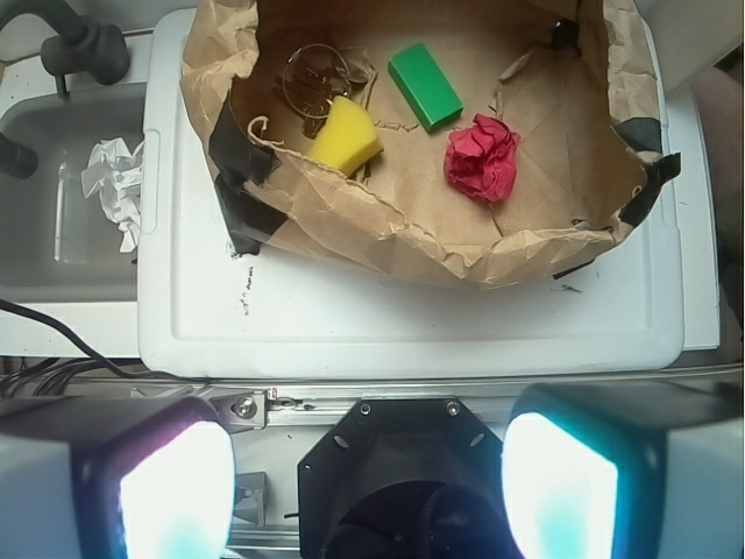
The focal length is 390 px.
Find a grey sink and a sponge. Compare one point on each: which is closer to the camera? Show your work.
Grey sink: at (45, 199), depth ≈ 31.6 cm
Sponge: at (345, 138), depth ≈ 25.6 cm
Compare the depths: 25.6 < 31.6
Closer to the camera: sponge
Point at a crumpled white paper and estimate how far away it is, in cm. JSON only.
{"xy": [114, 175], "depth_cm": 31.4}
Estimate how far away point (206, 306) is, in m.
0.29
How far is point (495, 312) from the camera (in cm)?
28.3
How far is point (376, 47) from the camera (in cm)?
29.4
